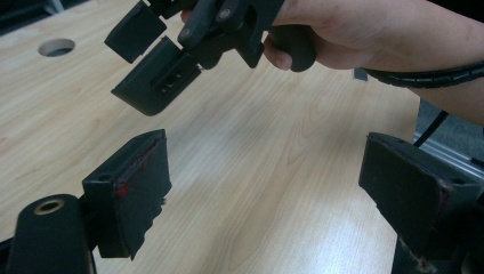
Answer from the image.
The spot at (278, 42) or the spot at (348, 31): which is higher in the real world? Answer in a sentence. The spot at (348, 31) is higher.
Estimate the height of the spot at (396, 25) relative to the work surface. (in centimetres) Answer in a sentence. Its height is 16.4 centimetres.
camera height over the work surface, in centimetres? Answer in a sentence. It's 24.0 centimetres up.
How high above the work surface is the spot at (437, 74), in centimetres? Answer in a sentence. It's 12.9 centimetres up.
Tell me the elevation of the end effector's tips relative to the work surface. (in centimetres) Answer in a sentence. The drop is 14.6 centimetres.
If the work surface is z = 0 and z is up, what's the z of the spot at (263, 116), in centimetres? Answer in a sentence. It's 0.0 centimetres up.
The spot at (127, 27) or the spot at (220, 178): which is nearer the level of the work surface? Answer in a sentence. The spot at (220, 178) is lower.
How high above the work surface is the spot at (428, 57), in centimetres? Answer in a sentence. It's 14.1 centimetres up.
